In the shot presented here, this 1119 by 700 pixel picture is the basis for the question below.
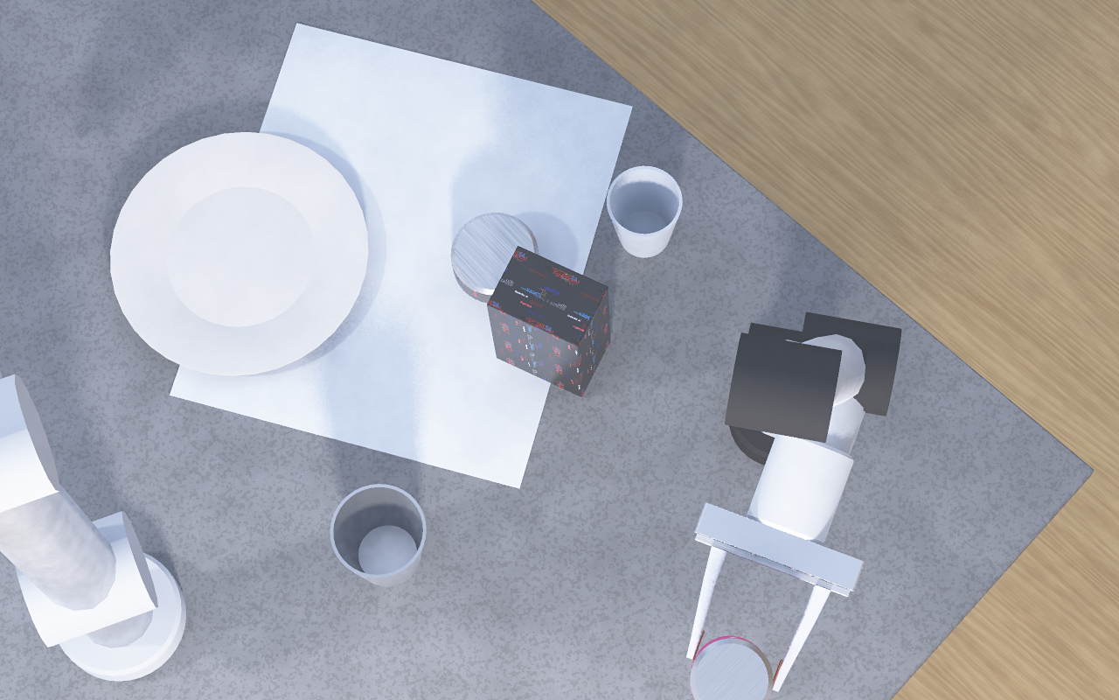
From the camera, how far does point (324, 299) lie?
250.7cm

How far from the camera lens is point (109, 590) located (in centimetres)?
222.7

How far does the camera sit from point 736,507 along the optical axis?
2.443 metres

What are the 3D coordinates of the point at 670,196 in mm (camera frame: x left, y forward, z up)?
(-107, 2476, 147)

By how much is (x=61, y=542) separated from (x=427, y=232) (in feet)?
2.022

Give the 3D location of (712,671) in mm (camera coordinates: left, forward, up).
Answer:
(-121, 2044, -255)

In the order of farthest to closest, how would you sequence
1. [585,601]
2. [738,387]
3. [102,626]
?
[585,601] > [102,626] > [738,387]

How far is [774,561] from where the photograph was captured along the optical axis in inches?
82.09

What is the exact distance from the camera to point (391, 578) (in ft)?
7.744

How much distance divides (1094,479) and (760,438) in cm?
110.5

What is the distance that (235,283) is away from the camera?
2523mm

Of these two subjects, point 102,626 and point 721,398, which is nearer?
point 102,626

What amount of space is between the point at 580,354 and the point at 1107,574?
49.29 inches

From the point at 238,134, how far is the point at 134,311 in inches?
8.17

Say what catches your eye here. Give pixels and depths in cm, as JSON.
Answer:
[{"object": "cup", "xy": [379, 534], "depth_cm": 244.2}, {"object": "can", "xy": [488, 251], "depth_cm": 249.1}]

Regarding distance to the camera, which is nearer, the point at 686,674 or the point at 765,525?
the point at 765,525

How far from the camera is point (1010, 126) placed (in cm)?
355.7

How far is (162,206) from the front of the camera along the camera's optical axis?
2543mm
